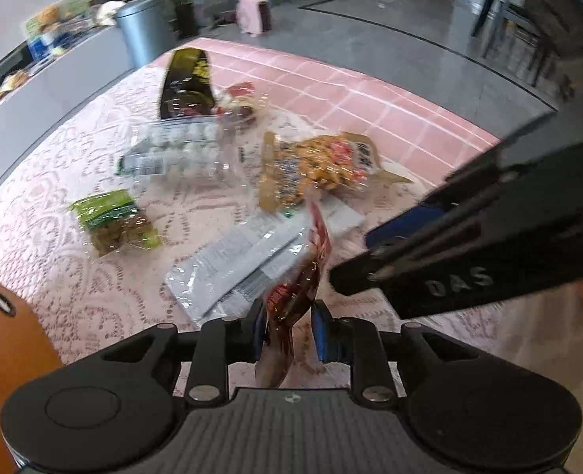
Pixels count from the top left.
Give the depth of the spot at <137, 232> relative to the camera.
roughly 0.197 m
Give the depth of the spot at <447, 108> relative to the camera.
roughly 0.986 m
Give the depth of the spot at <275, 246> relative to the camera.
roughly 0.197 m
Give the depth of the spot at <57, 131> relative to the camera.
roughly 0.310 m
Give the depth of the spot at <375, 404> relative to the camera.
roughly 0.056 m
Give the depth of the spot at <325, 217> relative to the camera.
roughly 0.211 m
